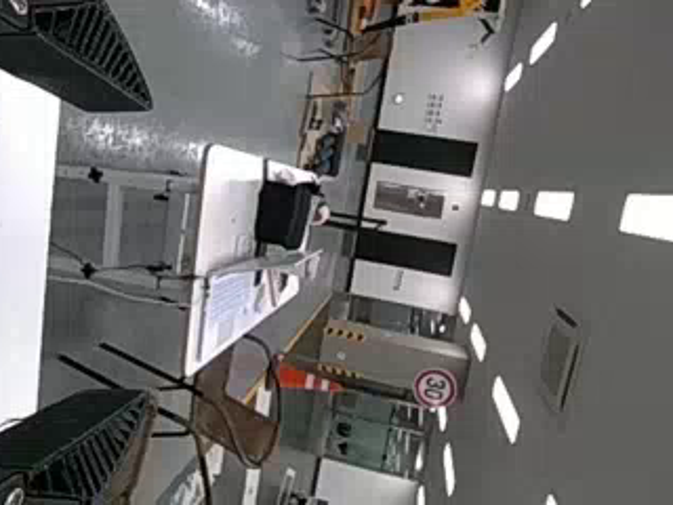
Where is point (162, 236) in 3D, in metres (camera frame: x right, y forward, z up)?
(-0.869, 2.249, 0.079)

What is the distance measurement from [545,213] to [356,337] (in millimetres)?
4000

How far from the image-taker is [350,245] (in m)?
10.075

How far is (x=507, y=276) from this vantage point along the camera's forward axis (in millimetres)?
6510

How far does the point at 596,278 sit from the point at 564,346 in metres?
0.682

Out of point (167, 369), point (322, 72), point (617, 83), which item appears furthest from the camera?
point (322, 72)

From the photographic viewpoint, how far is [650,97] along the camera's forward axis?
10.982 ft

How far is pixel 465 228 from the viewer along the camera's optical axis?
993.7cm

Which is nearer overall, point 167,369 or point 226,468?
point 167,369

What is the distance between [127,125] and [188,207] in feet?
1.757

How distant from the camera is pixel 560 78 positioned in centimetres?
575.4

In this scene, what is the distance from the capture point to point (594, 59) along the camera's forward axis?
464.4 centimetres

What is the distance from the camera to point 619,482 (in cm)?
280.3

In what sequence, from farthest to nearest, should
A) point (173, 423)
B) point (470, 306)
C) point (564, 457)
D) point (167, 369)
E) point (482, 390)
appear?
point (470, 306) → point (482, 390) → point (564, 457) → point (173, 423) → point (167, 369)

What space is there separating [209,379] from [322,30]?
12.360 feet

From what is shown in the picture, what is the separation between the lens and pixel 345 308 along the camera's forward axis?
383.33 inches

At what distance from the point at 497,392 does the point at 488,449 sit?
0.699 metres

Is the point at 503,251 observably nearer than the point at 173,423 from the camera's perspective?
No

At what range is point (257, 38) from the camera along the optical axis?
300.4cm

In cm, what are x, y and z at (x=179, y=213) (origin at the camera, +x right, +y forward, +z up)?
(-82.2, 236.0, 20.4)

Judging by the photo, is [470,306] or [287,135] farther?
[470,306]

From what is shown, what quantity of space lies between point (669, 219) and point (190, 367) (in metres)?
2.883

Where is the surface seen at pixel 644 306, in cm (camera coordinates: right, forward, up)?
(193.2, 289.6, -33.8)
